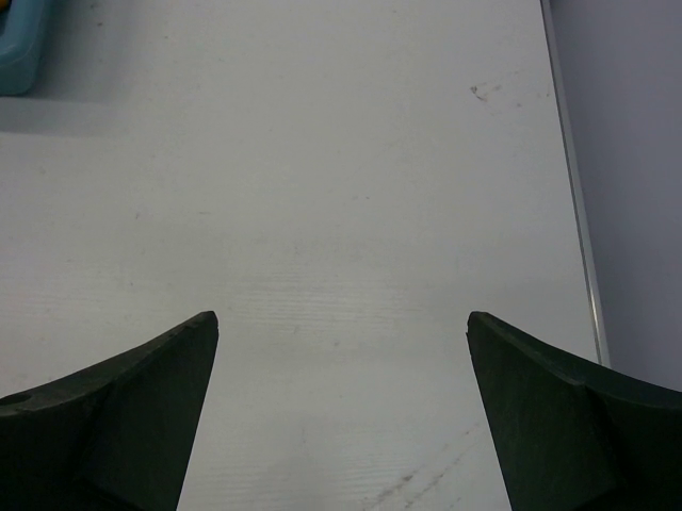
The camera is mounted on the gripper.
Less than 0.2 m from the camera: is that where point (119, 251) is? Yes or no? No.
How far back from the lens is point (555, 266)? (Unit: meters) 0.438 m.
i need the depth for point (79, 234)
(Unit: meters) 0.387 m.
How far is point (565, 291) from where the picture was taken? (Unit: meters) 0.431 m.
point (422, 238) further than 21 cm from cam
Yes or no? Yes.
